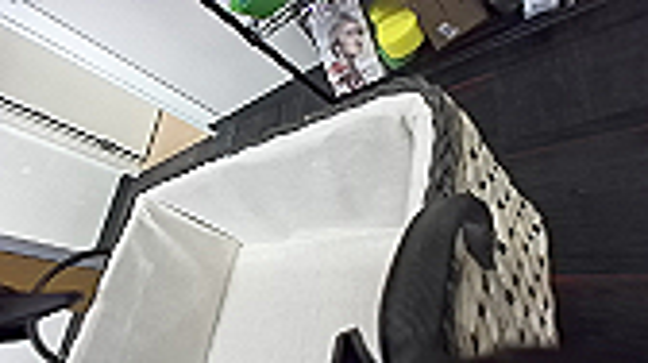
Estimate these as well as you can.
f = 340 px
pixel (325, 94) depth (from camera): 113.1 cm
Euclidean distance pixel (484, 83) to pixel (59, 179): 300.0 cm
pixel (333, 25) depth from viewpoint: 106.3 cm
